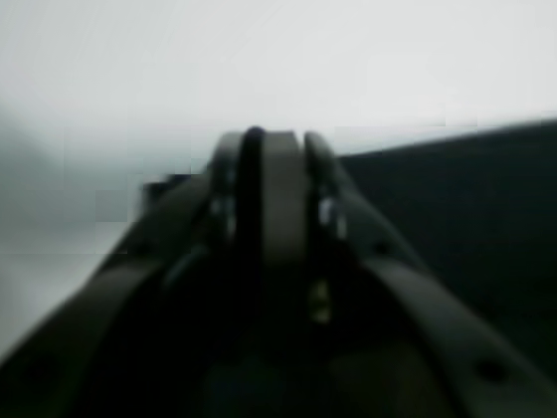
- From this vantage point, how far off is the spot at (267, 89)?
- 8.9 inches
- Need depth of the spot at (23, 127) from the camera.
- 9.1 inches
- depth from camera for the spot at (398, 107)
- 8.7 inches
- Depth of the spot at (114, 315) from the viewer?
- 2.8 inches
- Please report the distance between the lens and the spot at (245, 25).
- 9.1 inches
